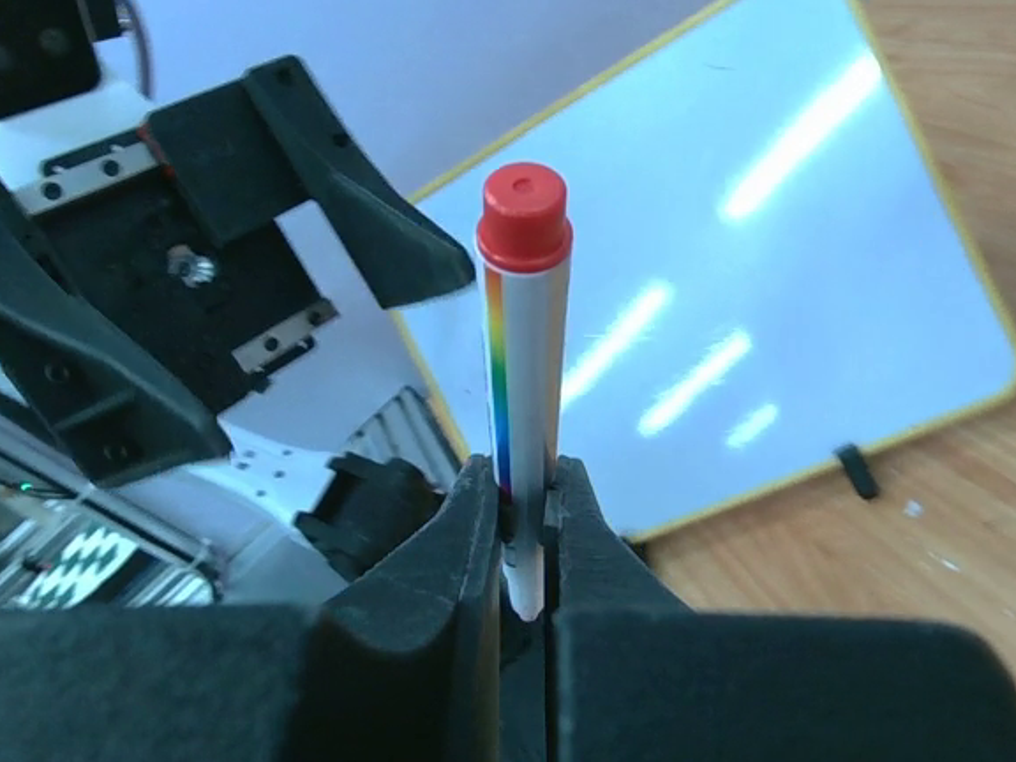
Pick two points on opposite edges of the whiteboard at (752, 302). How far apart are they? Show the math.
Actual span ≈ 26.6 cm
Endpoints: (619, 68), (835, 448)
Apparent span = sqrt((835 - 619)^2 + (448 - 68)^2) = 437 px
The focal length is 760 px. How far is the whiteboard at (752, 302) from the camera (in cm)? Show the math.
Distance from the camera = focal length * actual span / apparent span = 760 * 26.6 / 437 = 46.3 cm
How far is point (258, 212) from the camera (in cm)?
27.4
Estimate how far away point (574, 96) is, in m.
0.47
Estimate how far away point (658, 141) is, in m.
0.46
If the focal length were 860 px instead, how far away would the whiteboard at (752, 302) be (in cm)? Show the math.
Distance from the camera = focal length * actual span / apparent span = 860 * 26.6 / 437 = 52.3 cm
